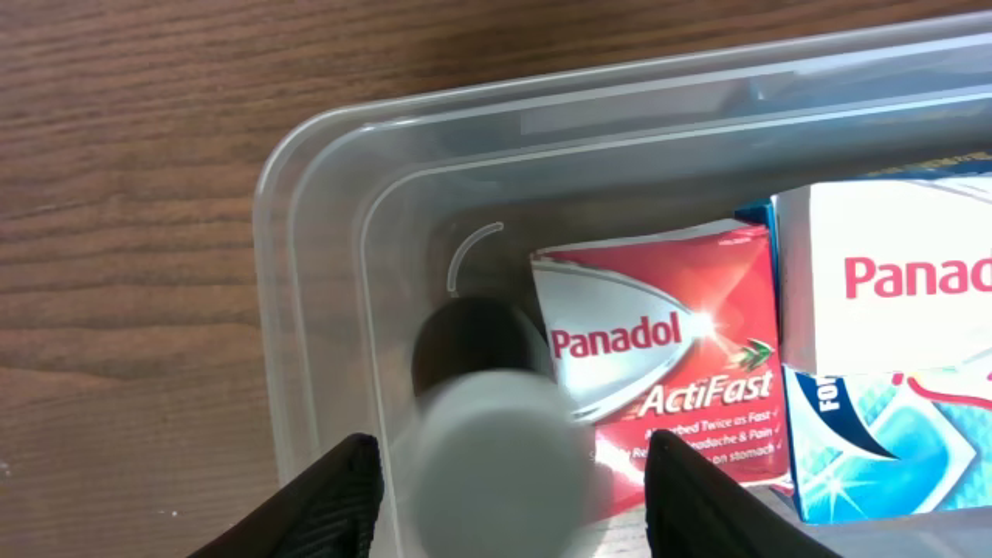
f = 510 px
Q: Do we move right or left to line up with the container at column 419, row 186?
[A] right
[B] left
A: B
Q: the depth at the container?
[A] 8.7 centimetres
[B] 18.9 centimetres
A: B
